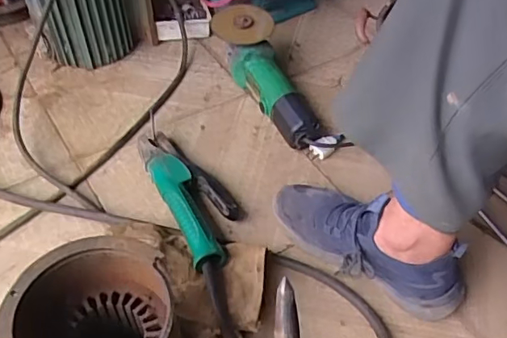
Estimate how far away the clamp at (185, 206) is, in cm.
70.6
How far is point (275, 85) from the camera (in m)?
0.78
